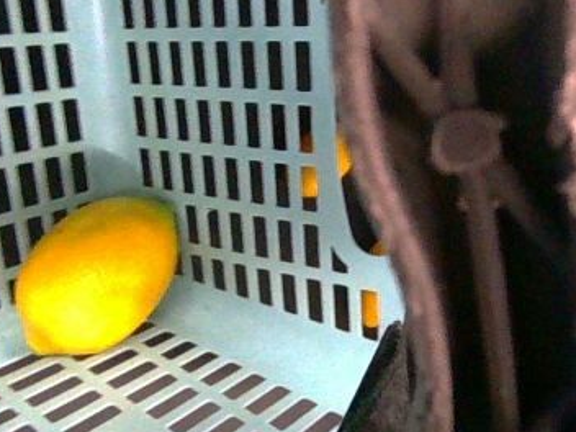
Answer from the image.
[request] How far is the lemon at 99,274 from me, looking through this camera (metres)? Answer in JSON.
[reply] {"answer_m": 0.307}
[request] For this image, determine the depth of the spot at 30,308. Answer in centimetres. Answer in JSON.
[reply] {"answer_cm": 30.6}
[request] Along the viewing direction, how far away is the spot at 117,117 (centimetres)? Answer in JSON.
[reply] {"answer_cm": 34.2}
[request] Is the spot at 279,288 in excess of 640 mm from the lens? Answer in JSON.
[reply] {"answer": false}
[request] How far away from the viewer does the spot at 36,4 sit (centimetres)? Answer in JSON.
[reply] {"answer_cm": 31.2}
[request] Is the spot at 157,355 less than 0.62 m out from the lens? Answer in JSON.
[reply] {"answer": true}
